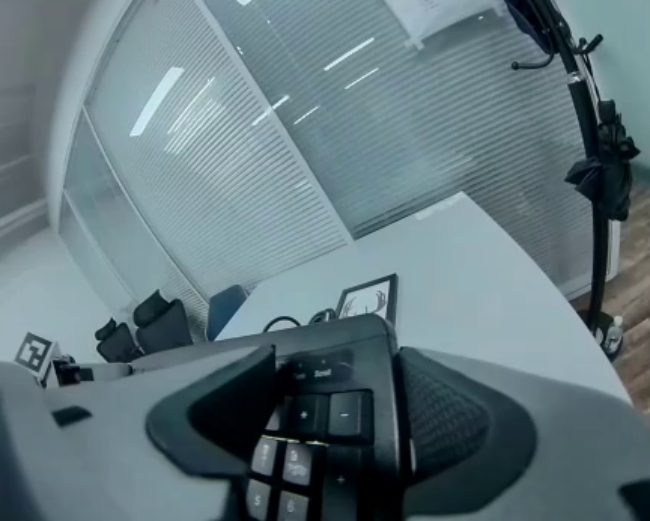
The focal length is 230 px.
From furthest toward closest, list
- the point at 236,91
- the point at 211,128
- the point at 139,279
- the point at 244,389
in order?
1. the point at 139,279
2. the point at 211,128
3. the point at 236,91
4. the point at 244,389

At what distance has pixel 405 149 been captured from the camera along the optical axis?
26.20 inches

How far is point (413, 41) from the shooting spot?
467 millimetres

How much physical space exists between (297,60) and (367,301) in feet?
2.59

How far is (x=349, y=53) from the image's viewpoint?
0.54m

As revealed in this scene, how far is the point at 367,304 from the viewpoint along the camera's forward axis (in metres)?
0.48

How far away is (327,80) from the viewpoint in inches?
23.92

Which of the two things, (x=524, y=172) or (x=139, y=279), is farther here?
(x=139, y=279)

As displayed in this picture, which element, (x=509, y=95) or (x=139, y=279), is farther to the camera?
(x=139, y=279)

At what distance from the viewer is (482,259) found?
386 millimetres

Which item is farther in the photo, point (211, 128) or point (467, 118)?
point (211, 128)

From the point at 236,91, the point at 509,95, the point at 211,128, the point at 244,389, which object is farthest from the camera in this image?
the point at 211,128

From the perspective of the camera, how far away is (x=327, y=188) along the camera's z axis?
0.82m

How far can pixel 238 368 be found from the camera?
0.08 meters

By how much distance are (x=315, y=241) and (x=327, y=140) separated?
407 mm

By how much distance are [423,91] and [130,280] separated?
8.152 feet

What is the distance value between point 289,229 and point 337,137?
0.42m

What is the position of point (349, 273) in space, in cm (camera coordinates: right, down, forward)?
(7.4, 3.9, 67.7)

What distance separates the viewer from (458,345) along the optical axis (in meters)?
0.29

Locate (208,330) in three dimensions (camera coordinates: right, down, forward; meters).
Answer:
(-0.642, 0.395, 1.168)

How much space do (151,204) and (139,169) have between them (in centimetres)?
21.0

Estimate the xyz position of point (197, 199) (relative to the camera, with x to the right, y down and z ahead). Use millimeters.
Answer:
(-622, -285, 996)

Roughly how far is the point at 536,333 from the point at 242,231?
41.56 inches
